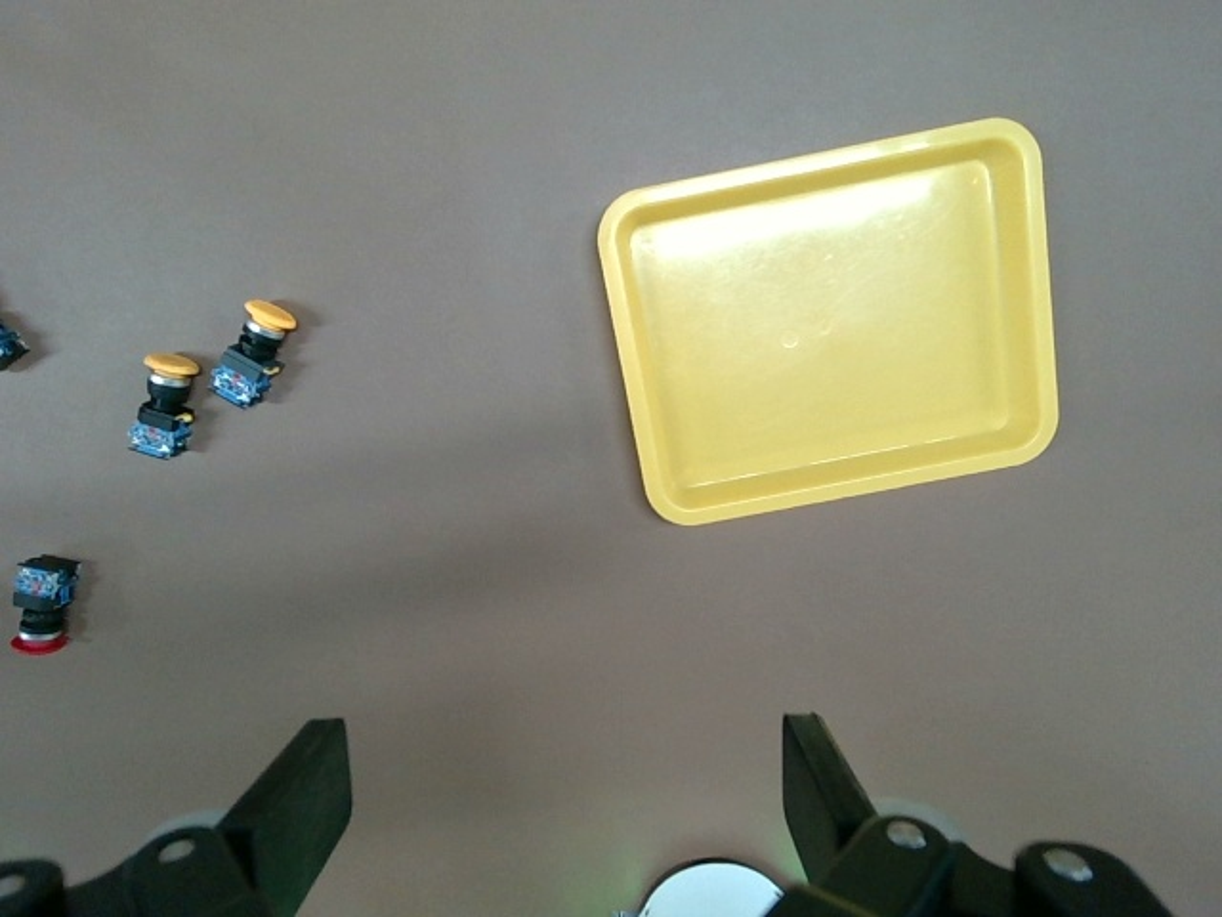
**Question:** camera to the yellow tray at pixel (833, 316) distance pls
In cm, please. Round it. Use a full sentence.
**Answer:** From the lens, the yellow tray at pixel (833, 316) is about 59 centimetres away.

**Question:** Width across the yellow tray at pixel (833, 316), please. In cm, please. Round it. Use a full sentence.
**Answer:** The yellow tray at pixel (833, 316) is approximately 33 centimetres in width.

